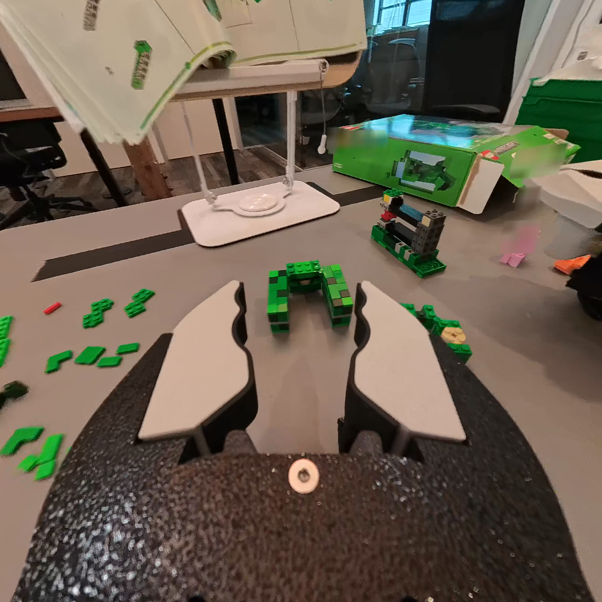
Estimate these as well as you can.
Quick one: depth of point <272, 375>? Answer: 19.4cm
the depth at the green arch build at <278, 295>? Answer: 20.9cm
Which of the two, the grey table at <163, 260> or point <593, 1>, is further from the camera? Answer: point <593, 1>
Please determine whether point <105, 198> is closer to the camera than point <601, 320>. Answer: no
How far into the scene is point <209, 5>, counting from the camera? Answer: 21.7cm
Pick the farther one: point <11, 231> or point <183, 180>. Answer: point <183, 180>
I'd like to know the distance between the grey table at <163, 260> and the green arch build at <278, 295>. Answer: 19.2cm
